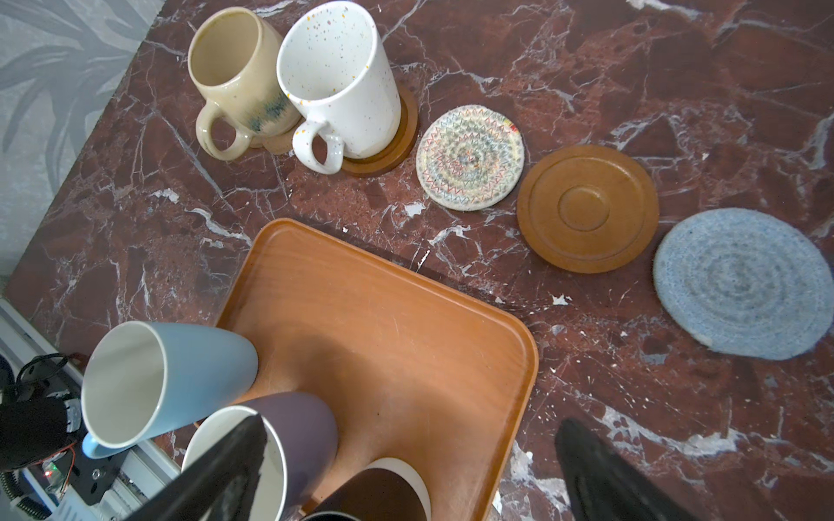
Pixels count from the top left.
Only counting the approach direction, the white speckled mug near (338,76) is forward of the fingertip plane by twenty-nine centimetres.
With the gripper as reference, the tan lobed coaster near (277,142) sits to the left.
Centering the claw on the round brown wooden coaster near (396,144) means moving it one centimetre to the left and five centimetres up.
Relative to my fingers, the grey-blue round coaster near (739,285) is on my right.
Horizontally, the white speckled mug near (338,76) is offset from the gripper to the left.
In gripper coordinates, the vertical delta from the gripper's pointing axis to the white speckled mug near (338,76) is eleven centimetres up.
